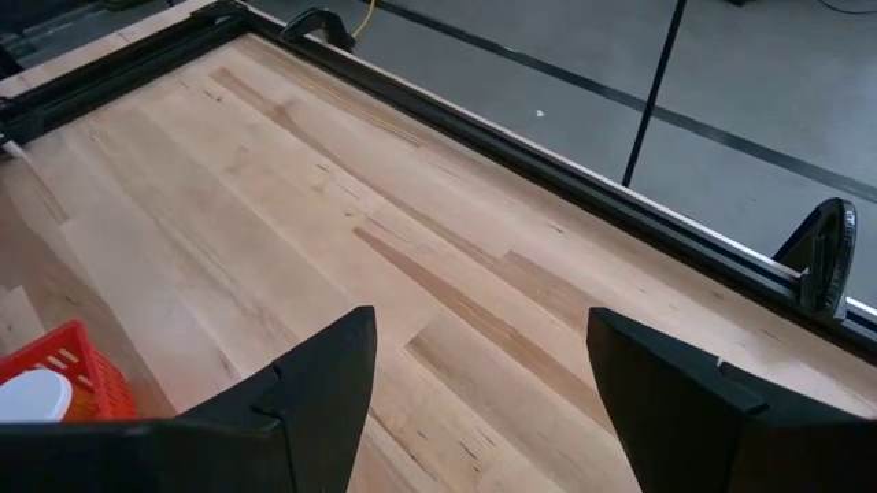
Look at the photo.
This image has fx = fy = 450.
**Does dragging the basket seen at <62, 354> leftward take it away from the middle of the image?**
Yes.

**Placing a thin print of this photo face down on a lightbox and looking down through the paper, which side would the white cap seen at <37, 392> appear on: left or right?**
Right.

